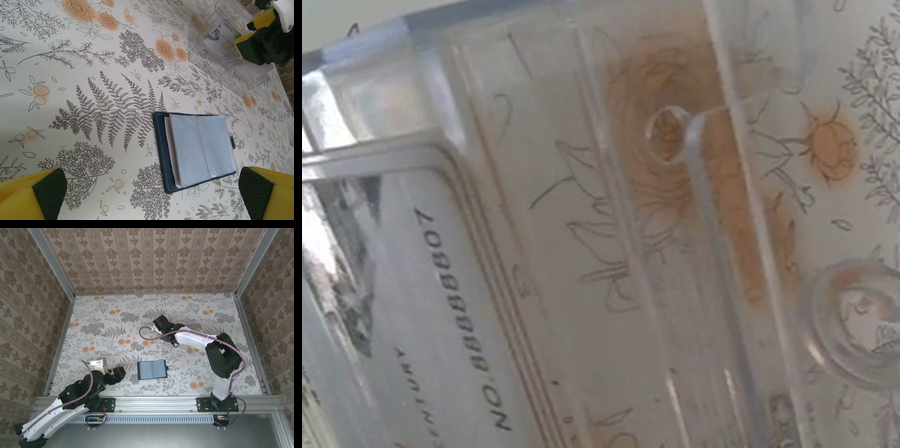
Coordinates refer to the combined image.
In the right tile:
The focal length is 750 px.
### which is deeper the point at [869, 46] or the point at [364, 172]
The point at [869, 46]

### Report the depth value at the point at [750, 4]. Measure in centimetres.
About 18.8 cm

### The point at [799, 272]: how much farther than the point at [319, 204], in centimetres?
About 11.1 cm

### How far from the camera would you say the point at [785, 179] is, in centimetres?
About 19.8 cm

### how far apart the point at [364, 172] and the point at [799, 272]
Measure in centimetres.
About 14.5 cm

### More than 30 cm between the camera and the point at [829, 158]? Answer yes or no.
No

### In three-dimensional space, how far apart are the point at [750, 4] and the point at [829, 158], in centimetres?
About 4.9 cm

